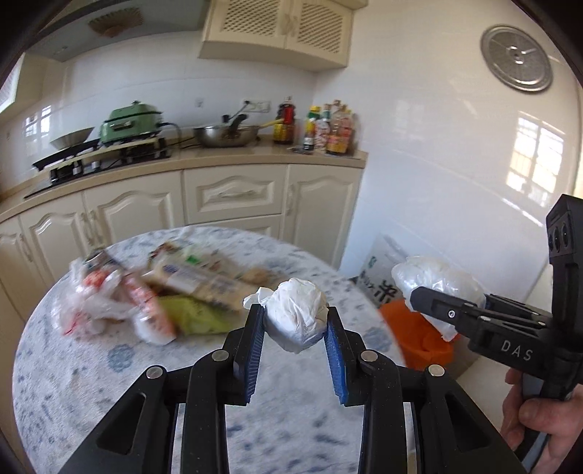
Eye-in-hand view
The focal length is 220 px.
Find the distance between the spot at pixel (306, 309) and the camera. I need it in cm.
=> 11.0
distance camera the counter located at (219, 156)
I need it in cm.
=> 73.6
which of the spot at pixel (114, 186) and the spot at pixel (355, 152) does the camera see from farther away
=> spot at pixel (355, 152)
